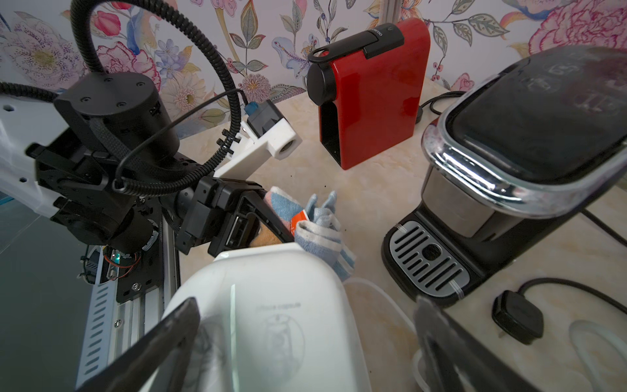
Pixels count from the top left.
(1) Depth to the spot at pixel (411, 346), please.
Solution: 27.0 cm
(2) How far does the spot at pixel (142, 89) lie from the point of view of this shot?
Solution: 17.2 cm
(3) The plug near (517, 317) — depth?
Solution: 24.1 cm
